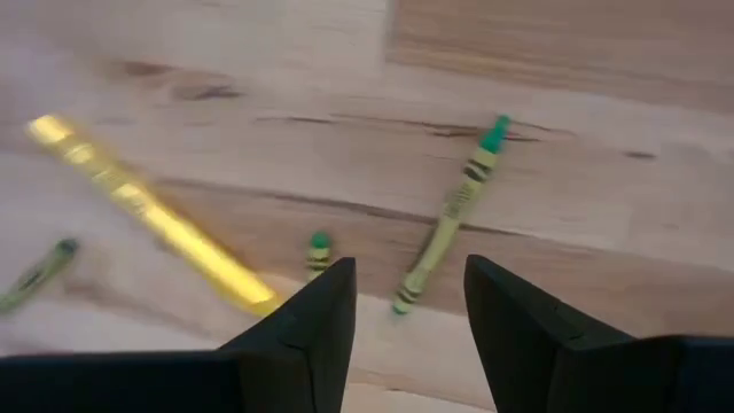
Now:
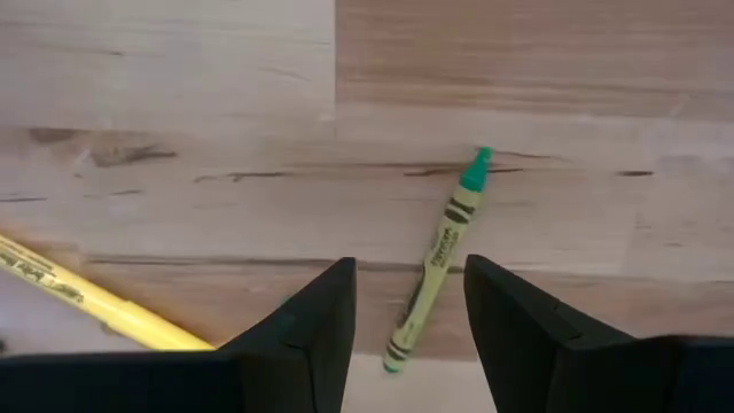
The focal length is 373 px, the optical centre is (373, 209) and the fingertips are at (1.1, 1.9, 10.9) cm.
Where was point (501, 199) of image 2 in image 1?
[514, 165]
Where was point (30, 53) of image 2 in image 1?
out of view
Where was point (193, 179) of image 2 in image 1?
[253, 118]
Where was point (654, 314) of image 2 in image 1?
[641, 292]
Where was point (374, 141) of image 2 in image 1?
[410, 101]
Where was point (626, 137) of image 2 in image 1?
[633, 119]
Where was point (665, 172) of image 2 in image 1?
[666, 157]
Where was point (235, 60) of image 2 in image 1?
[302, 18]
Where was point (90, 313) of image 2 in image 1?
[146, 227]
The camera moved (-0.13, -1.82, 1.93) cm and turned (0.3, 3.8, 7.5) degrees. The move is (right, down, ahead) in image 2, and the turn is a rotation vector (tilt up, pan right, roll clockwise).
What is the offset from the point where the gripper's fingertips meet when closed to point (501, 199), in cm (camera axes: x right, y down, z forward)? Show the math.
Match in image 1: (514, 165)
Lens distortion: small
Corrected for the turn = (514, 165) rotated by (-0.3, -3.8, -7.5) degrees = (480, 152)
Disparity in y = 152 − 199 = -47 px
Pixels from centre = 152 − 209 = -57 px
Depth = (focal length × move down − pixels from centre × move ahead) / disparity = (373 × (-1.82) − (-57) × 1.93) / (-47) = (-678.86 − (-110.01)) / (-47) = -568.85 / (-47) = 12.1 cm
Right of the camera = (x − centre x) × depth / focal length = (501 − 373) × 12.1 / 373 = 4.2 cm
Down from the camera = (y − centre y) × depth / focal length = (199 − 209) × 12.1 / 373 = -0.3 cm
From the fingertips = (right, down, depth) − fingertips = (4.2, -0.3, 12.1) − (1.1, 1.9, 10.9) = (3.1, -2.2, 1.2) cm
Between the fingers? no
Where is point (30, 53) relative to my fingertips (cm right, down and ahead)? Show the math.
Match in image 1: out of view, so can't triangulate
Depth by eye ≈ 11.3 cm
Right of the camera = (x − centre x) × depth / focal length = (30 − 373) × 11.3 / 373 = -10.4 cm
Down from the camera = (y − centre y) × depth / focal length = (53 − 209) × 11.3 / 373 = -4.7 cm
From the fingertips = (right, down, depth) − fingertips = (-10.4, -4.7, 11.3) − (1.1, 1.9, 10.9) = (-11.5, -6.6, 0.4) cm
Between the fingers? no
